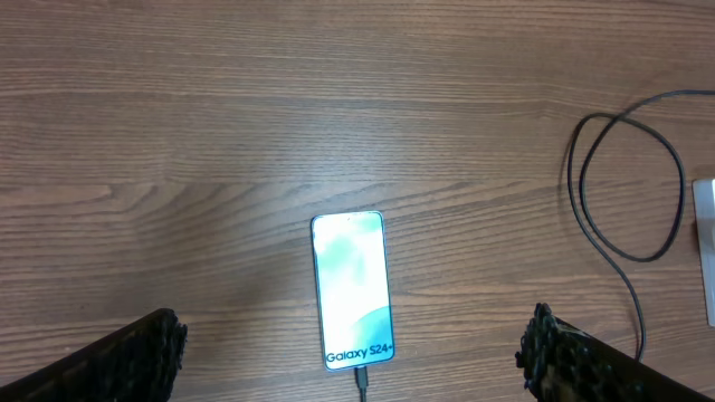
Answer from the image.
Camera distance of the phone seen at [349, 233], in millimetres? 378
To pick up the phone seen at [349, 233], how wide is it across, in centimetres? 7.5
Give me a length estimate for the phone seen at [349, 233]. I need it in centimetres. 15.6
